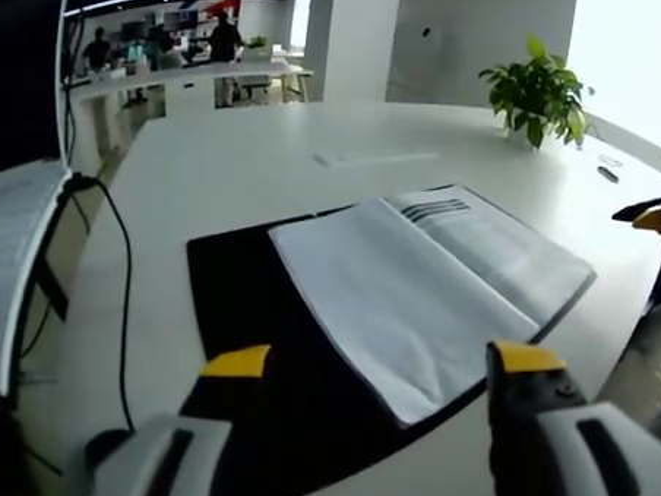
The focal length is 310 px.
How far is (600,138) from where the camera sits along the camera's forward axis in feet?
5.133

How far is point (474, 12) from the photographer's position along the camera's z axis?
2.196 m

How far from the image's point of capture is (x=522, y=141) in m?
0.817

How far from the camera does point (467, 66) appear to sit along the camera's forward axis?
8.312ft

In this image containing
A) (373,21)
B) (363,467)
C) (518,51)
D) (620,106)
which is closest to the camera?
(363,467)

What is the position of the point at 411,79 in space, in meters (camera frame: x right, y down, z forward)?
(0.950, -2.052, 3.261)

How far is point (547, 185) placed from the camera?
59.2 centimetres

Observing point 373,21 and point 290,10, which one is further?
point 290,10

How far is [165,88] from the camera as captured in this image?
5.955 feet

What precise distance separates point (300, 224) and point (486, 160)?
541 millimetres

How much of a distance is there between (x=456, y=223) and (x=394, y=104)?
93.5cm

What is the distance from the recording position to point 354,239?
39.1 centimetres

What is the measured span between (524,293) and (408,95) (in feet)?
12.228

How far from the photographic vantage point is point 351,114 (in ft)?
3.149

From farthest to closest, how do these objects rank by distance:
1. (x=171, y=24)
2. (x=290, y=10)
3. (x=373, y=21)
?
(x=290, y=10) > (x=171, y=24) > (x=373, y=21)

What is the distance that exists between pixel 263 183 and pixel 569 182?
2.490ft

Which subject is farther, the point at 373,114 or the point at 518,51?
the point at 518,51

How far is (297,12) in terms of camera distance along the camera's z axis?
529.2 cm

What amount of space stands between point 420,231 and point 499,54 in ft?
9.506

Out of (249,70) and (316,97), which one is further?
(316,97)

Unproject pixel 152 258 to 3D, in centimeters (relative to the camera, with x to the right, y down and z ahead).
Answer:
(-22.8, 2.0, 34.7)

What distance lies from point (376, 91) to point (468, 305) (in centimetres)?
309.6

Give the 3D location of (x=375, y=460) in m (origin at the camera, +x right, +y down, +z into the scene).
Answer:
(0.024, 0.155, 0.183)
